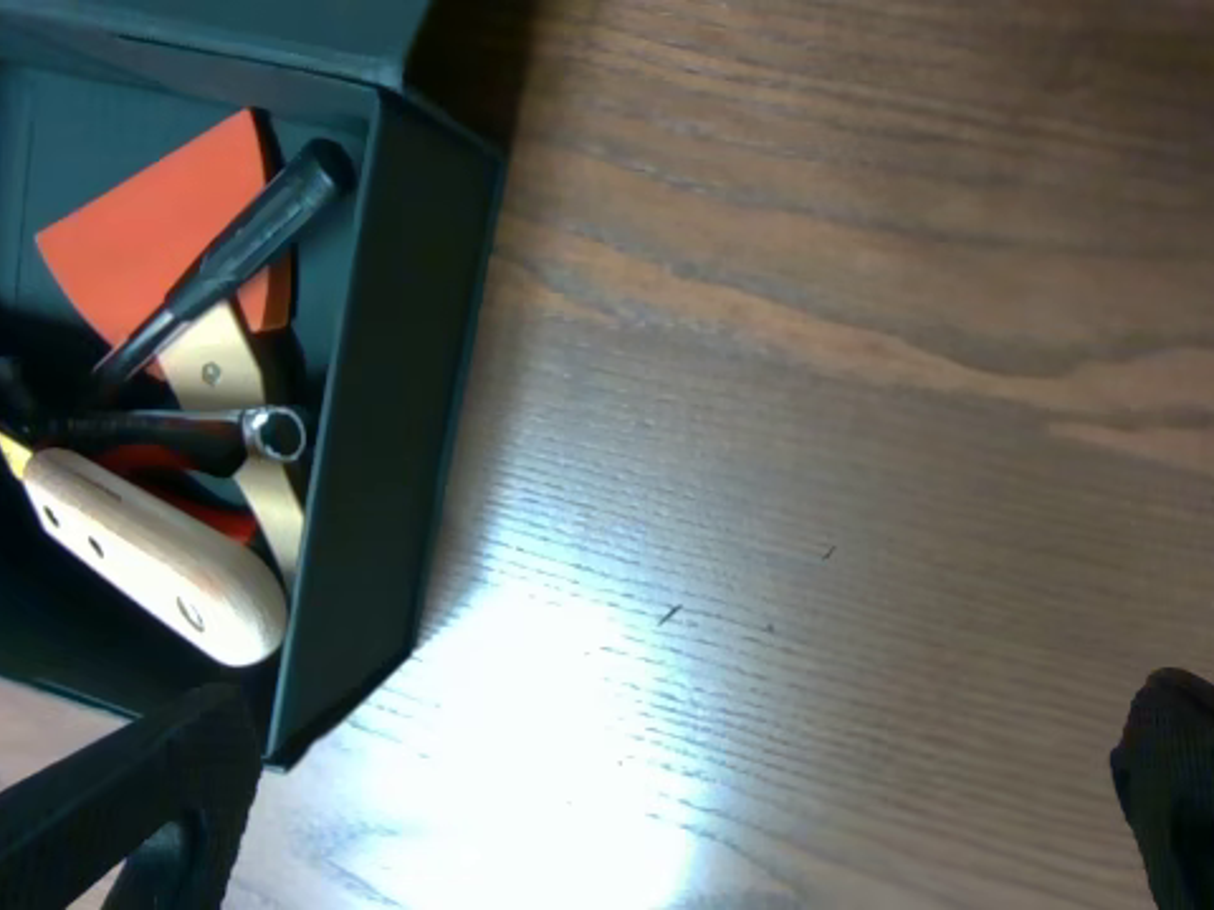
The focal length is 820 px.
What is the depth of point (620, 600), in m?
0.284
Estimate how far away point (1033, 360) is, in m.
0.250
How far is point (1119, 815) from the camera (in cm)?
26.5
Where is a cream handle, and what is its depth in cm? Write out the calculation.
Position in the image: (193, 577)
Edge pixels: (125, 594), (182, 513)
Span in pixels = √((182 - 125)² + (594 - 513)²) = 99 px
True span ≈ 2.7 cm
Distance = focal length · true span / span in pixels = 820 · 2.7 / 99 = 22.4 cm
